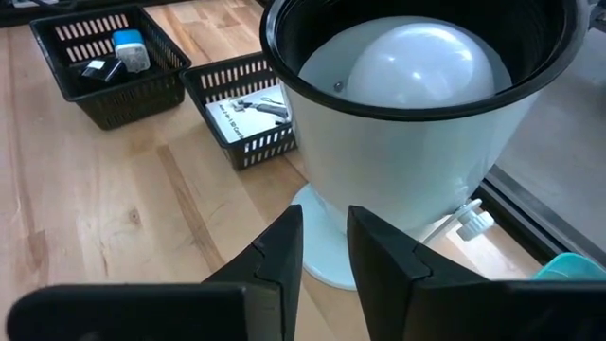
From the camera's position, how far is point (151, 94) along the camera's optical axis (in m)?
0.304

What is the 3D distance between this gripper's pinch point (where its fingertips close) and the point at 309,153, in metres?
0.045

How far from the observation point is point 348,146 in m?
0.116

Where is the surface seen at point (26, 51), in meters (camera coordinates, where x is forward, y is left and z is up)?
(0.380, 0.341, 0.146)

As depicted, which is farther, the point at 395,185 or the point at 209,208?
the point at 209,208

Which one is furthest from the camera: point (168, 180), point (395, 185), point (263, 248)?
point (168, 180)

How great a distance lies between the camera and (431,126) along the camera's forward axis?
0.318 ft

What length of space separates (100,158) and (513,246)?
0.379 metres

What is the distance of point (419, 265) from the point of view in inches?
2.58

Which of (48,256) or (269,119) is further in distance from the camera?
(269,119)

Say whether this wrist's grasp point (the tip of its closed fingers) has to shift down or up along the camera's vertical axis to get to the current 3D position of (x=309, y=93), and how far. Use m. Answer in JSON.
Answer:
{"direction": "up", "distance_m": 0.044}

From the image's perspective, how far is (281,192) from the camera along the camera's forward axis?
280 mm

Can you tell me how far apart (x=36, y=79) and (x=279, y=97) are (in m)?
0.280

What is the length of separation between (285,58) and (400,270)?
94 mm

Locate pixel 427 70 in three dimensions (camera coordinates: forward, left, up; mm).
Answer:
(110, -45, 35)

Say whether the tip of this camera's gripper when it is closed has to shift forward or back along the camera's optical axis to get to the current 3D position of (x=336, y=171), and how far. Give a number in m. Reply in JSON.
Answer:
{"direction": "forward", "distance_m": 0.028}

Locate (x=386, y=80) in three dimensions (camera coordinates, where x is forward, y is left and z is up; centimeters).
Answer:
(11.4, -3.2, 3.3)

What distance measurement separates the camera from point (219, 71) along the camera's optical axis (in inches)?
12.23

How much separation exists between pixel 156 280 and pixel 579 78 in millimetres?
2719

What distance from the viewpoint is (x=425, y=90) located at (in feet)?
0.359

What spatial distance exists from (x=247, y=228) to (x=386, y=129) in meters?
0.181

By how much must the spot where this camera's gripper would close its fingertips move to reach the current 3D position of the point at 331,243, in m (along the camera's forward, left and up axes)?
(0.132, -0.013, -0.040)

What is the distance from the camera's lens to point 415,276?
0.061 meters

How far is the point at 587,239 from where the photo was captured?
1.225 metres

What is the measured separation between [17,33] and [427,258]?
55.6 centimetres

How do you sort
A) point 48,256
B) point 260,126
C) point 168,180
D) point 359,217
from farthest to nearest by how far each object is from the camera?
1. point 260,126
2. point 168,180
3. point 48,256
4. point 359,217

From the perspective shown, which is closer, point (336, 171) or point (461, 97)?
point (461, 97)
